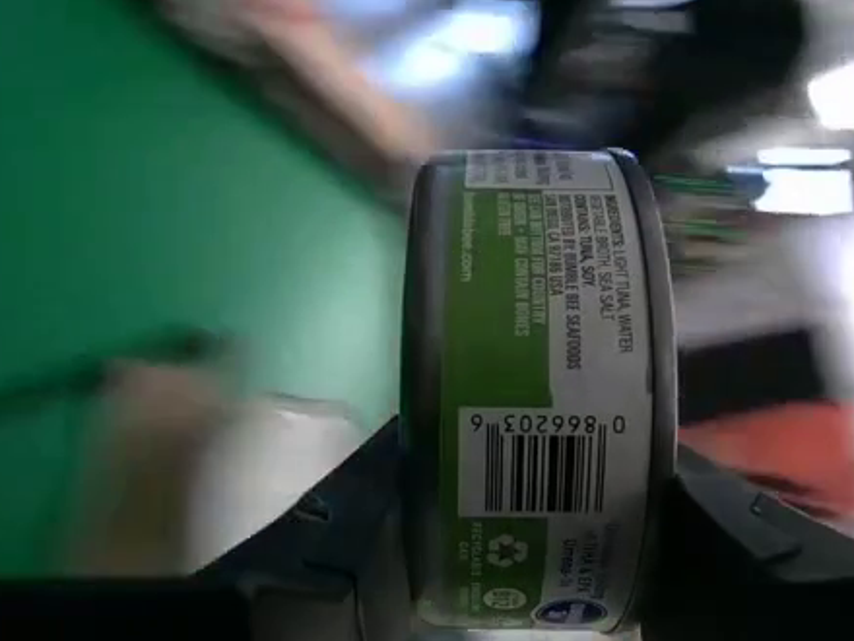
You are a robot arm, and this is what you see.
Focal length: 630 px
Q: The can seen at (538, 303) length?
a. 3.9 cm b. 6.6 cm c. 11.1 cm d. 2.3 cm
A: b.
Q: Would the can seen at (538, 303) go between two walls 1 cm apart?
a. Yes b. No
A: b.
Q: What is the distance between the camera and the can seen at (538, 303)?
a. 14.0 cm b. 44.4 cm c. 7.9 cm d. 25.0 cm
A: c.
